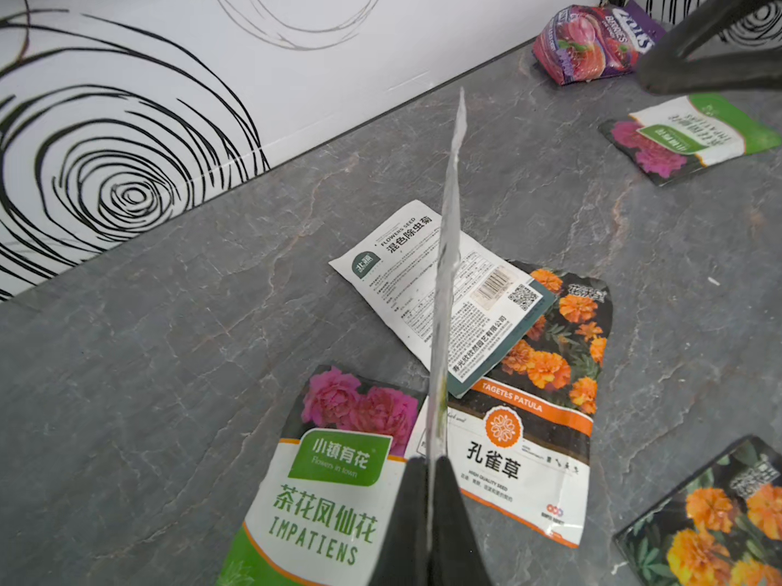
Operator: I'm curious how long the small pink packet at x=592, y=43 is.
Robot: 17 centimeters end to end.
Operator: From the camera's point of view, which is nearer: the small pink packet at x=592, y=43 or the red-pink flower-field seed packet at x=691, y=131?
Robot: That would be the red-pink flower-field seed packet.
